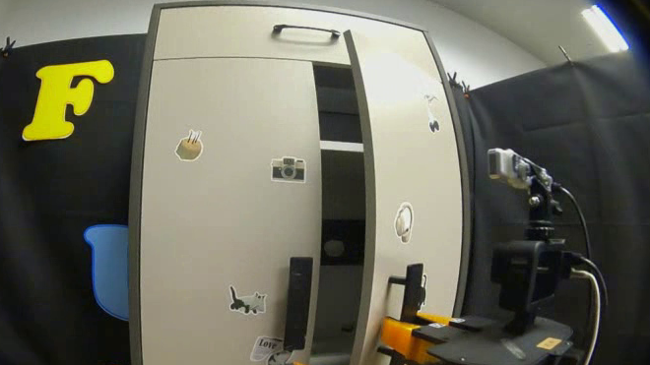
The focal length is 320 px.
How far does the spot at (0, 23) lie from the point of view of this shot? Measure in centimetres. 61.1 cm.
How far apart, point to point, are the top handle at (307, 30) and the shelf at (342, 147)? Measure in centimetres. 24.5 cm.
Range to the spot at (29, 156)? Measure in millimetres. 618 mm.
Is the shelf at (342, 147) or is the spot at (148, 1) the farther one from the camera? The spot at (148, 1).
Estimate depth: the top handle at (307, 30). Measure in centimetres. 51.1 cm.
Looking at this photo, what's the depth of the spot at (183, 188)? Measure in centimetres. 39.6 cm.
